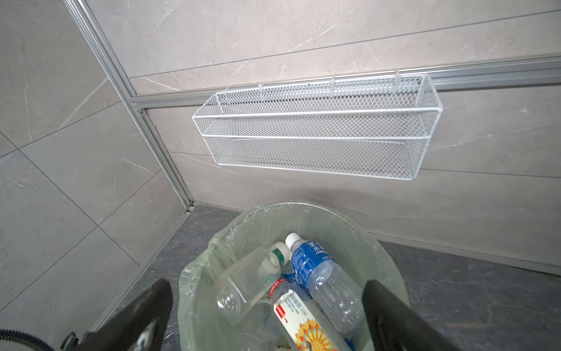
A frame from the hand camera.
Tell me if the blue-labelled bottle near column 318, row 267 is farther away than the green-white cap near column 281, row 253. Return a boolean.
False

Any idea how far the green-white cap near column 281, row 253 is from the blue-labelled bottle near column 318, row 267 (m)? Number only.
0.082

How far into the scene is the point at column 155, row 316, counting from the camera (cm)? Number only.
8.0

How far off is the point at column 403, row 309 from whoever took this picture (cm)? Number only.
7.0

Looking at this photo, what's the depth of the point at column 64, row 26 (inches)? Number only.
19.3

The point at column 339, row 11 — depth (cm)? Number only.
33.3

